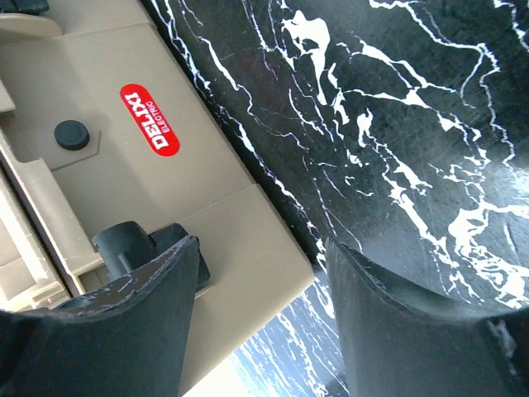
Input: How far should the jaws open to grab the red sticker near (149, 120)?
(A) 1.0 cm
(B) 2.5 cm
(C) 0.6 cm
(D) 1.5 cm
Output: (B) 2.5 cm
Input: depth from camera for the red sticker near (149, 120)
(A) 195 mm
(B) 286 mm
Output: (B) 286 mm
